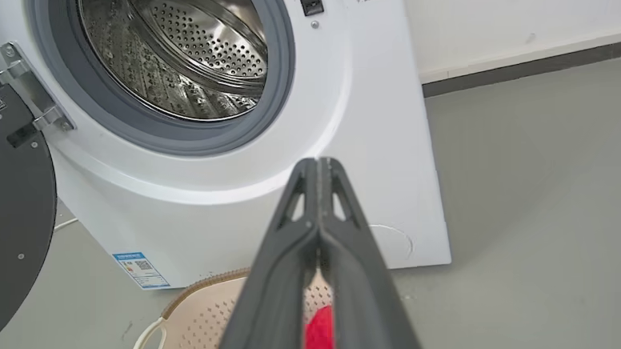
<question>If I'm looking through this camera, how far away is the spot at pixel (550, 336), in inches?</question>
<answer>Its depth is about 22.0in.</answer>
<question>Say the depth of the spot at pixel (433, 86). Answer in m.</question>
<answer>Depth: 1.064m.</answer>
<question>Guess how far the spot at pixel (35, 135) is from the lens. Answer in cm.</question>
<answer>Maybe 54.2cm.</answer>
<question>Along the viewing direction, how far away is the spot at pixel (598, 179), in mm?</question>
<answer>Somewhere near 720mm.</answer>
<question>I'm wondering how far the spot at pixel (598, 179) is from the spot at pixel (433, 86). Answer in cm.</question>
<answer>46.8cm or so.</answer>
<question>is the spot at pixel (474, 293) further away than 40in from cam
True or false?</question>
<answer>False</answer>
